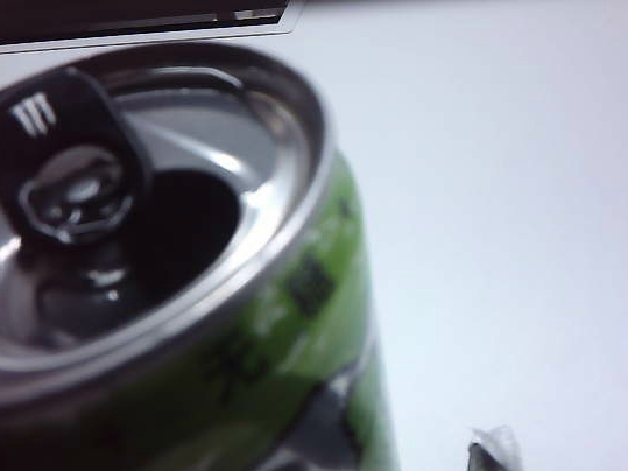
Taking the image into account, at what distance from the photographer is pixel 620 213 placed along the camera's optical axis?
8.86 inches

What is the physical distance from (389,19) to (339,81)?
84 millimetres

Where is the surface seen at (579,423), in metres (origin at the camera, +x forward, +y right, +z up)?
(0.168, 0.084, -0.059)

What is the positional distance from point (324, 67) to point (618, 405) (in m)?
0.267

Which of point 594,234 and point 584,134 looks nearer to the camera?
point 594,234

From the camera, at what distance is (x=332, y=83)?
34.1 cm

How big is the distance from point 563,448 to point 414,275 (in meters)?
0.083

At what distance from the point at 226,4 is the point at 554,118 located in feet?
0.992

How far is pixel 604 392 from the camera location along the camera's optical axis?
0.173m

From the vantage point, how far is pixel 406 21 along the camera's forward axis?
38.2 cm

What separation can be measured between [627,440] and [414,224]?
11.6cm

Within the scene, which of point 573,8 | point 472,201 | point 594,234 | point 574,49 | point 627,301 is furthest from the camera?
point 573,8

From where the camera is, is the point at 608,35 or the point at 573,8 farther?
the point at 573,8

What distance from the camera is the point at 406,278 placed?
0.221 metres

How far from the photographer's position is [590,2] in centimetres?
35.5

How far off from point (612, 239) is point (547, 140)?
7.0 cm

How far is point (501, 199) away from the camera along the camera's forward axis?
243mm

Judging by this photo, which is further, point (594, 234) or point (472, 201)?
point (472, 201)

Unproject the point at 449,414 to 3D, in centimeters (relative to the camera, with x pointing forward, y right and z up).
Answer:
(17.6, 4.5, -6.0)

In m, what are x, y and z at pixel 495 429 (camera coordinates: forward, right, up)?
(0.171, 0.058, -0.062)

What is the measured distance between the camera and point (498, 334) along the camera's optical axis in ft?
0.640

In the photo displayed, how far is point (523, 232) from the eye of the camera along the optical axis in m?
0.227

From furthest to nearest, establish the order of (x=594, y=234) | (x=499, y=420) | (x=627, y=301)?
(x=594, y=234) → (x=627, y=301) → (x=499, y=420)
